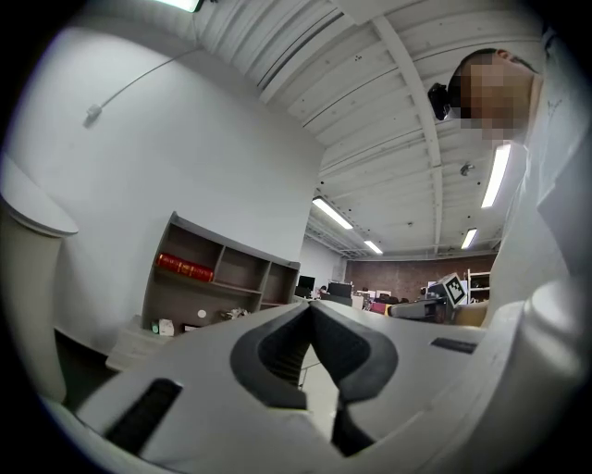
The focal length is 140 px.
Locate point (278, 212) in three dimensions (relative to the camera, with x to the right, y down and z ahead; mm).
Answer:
(-187, -181, 1121)

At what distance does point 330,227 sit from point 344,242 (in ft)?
3.209

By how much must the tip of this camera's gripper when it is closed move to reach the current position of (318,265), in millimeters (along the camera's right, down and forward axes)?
(547, 955, 4371)

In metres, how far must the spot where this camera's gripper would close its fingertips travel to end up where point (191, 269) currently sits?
0.673

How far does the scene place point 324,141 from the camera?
157.0cm

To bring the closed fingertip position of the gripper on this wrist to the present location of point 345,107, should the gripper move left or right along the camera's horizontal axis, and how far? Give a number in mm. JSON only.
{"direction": "right", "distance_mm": 443}

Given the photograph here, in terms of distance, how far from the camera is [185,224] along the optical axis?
622 millimetres

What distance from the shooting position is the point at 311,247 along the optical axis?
432.9cm

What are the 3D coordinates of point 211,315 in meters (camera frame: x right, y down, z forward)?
(-0.544, 0.487, 0.684)

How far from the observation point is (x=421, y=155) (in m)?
1.280

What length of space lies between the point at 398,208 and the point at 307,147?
2.143 m

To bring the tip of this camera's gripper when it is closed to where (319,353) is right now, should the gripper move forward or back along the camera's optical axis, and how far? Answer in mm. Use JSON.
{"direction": "back", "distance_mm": 23}

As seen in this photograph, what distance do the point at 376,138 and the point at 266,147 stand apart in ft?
4.138

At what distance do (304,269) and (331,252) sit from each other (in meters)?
1.380

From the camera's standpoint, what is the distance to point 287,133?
48.94 inches

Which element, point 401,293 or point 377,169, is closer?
point 377,169

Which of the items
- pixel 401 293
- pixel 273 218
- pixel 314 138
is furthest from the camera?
pixel 401 293

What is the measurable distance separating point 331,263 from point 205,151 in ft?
15.564

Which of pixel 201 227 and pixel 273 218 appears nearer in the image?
pixel 201 227

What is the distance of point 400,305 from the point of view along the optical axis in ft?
0.796

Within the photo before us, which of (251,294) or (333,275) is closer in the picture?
(251,294)

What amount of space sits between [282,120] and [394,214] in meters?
2.690

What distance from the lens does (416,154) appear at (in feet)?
4.272

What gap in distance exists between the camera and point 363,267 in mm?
5052

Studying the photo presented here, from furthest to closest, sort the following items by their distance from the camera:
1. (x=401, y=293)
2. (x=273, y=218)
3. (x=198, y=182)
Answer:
(x=401, y=293)
(x=273, y=218)
(x=198, y=182)

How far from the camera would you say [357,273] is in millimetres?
5082

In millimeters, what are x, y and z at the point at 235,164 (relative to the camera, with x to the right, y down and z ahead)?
(-476, -505, 884)
